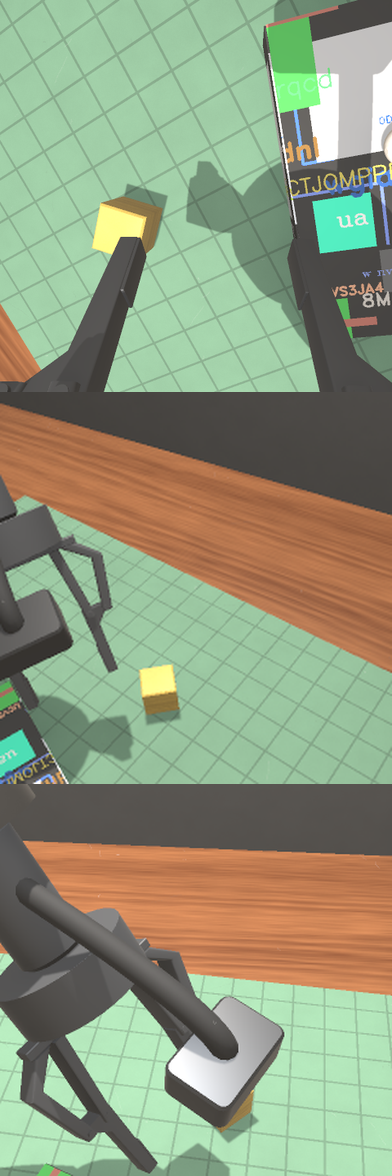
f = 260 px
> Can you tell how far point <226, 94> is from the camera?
17.6 cm
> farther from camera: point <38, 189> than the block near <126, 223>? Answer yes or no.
yes
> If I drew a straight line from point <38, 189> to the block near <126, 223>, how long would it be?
9.7 cm
